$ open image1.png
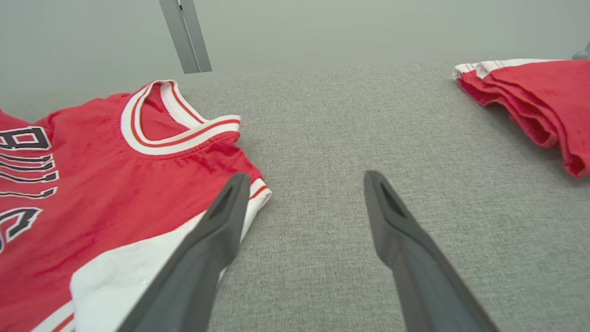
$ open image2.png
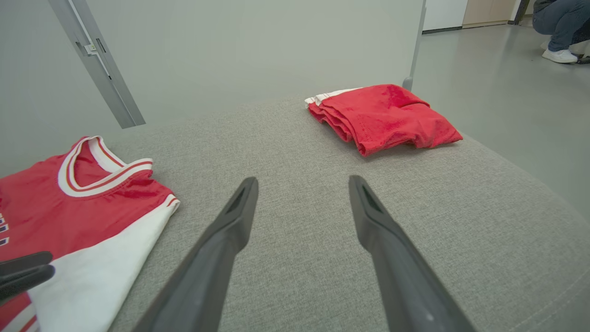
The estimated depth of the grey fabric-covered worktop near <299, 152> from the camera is 0.295 m.
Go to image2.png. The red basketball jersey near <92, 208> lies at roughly 0.230 m from the camera.
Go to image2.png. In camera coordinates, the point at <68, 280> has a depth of 0.182 m.
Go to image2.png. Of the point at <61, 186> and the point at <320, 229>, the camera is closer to the point at <320, 229>.
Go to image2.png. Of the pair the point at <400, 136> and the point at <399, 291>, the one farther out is the point at <400, 136>.
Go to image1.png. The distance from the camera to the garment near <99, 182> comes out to 0.225 m.
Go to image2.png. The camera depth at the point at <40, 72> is 0.564 m.
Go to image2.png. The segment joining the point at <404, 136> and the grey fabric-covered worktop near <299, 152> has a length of 0.126 m.
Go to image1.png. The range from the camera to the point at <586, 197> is 0.194 m.
